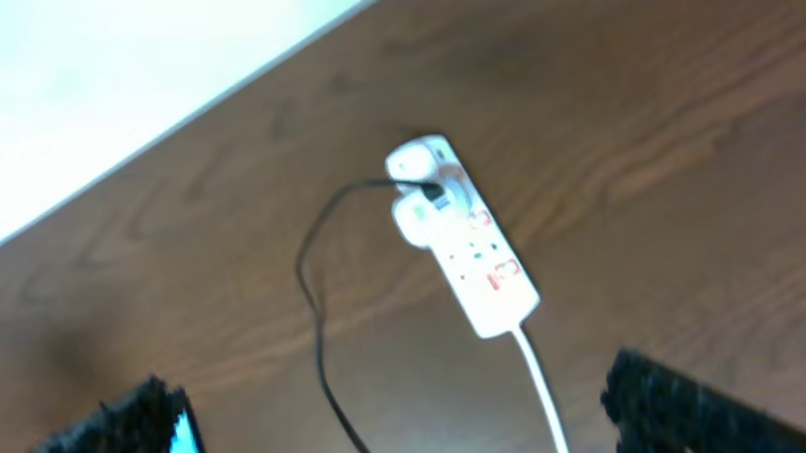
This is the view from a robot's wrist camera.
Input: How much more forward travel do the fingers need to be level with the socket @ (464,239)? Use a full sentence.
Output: The forward distance from the fingertips along the gripper's axis to the socket @ (464,239) is 30.9 cm.
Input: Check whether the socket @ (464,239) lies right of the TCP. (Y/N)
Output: Y.
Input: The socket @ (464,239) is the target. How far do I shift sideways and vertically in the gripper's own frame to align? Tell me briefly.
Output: It's 8.6 cm right and 10.3 cm down.
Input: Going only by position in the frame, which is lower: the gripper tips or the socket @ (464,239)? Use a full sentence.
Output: The gripper tips are lower in the frame.
